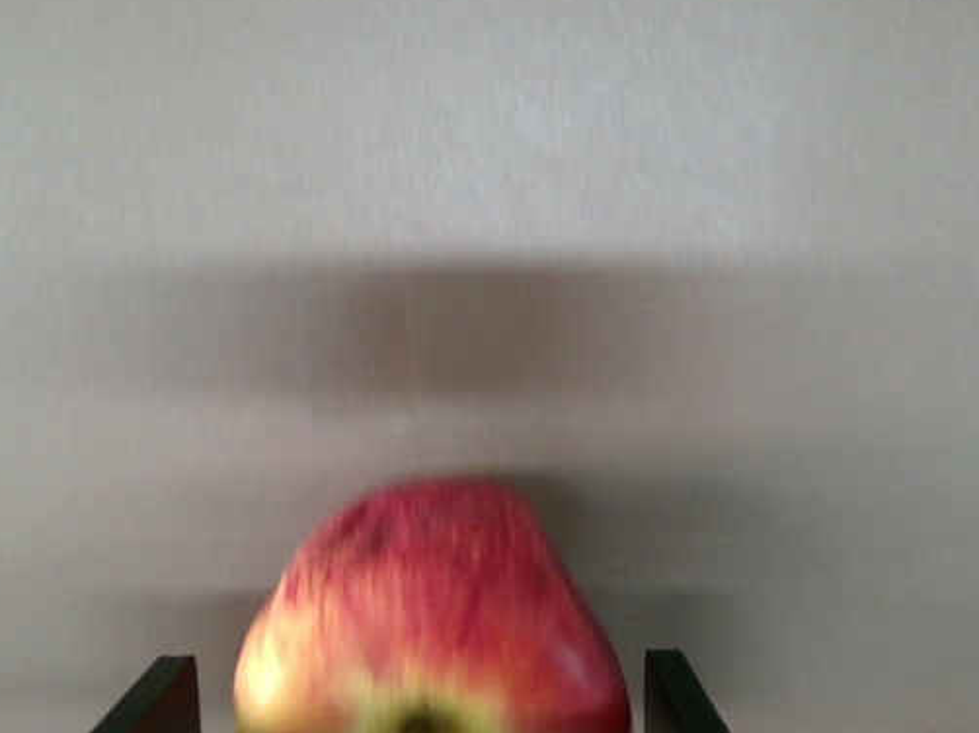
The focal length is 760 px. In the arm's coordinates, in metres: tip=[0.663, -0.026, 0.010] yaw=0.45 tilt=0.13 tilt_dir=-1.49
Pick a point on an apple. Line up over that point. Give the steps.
Apple: pixel (431, 696)
Going straight down, the gripper lands at: (426, 670)
Gap right in the image: about 0.006 m
Gap up in the image: about 0.021 m, after correcting for the viewing angle (in raw pixels, the point is below the landing spot)
Image right, in the arm's axes = (cos(yaw), sin(yaw)) = (cos(0.45), sin(0.45)) = (0.900, 0.435)
Image up, in the arm's axes = (-sin(yaw), cos(yaw)) = (-0.435, 0.900)
Move = gap right * image right + gap up * image up = 0.006 * (0.900, 0.435) + 0.021 * (-0.435, 0.900) = (-0.004, 0.022) m
Goal = tip + move = (0.663, -0.026) + (-0.004, 0.022) = (0.659, -0.004) m
Distance to move = sqrt((-0.004)^2 + 0.022^2) = 0.022 m
Lined up before the move (within 0.02 m)? 0.022 >= 0.02, so no
